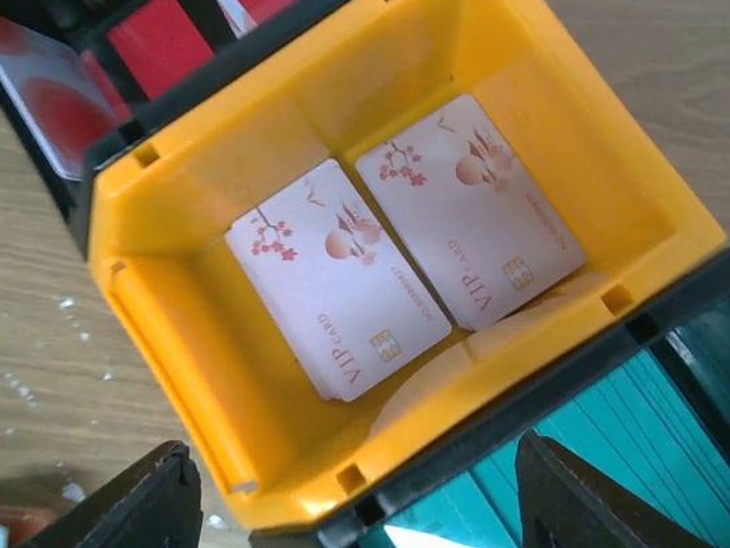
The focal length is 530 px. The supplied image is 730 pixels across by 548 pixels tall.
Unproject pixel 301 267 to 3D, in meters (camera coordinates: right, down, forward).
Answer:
(-0.027, -0.002, 0.222)

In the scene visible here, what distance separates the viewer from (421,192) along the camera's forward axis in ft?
0.721

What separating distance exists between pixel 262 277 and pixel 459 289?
82 millimetres

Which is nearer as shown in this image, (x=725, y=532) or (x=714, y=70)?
(x=725, y=532)

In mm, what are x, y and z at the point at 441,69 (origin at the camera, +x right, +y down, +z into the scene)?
(31, -82, 214)

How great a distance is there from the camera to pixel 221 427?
183 mm

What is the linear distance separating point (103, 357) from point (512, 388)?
0.183 meters

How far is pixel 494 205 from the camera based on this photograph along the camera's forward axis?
216 mm

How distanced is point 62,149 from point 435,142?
144mm

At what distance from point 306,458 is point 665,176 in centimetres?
15.3

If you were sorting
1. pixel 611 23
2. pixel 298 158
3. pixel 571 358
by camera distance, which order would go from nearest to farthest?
pixel 571 358 → pixel 298 158 → pixel 611 23

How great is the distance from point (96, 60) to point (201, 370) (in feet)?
0.534

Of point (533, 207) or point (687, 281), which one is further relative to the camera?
point (533, 207)

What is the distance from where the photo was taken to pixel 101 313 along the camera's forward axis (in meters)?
0.238

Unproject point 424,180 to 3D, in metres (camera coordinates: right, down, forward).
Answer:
(0.024, -0.039, 0.220)

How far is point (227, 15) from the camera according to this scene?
0.787 ft

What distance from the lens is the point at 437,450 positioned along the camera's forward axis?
0.142 metres

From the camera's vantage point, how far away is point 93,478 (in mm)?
230

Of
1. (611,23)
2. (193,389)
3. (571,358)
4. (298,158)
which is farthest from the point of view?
(611,23)

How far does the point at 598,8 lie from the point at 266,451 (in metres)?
0.231

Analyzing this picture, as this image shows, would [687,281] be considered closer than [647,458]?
Yes

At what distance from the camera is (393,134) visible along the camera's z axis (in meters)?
0.227

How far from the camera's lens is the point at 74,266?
24.2cm
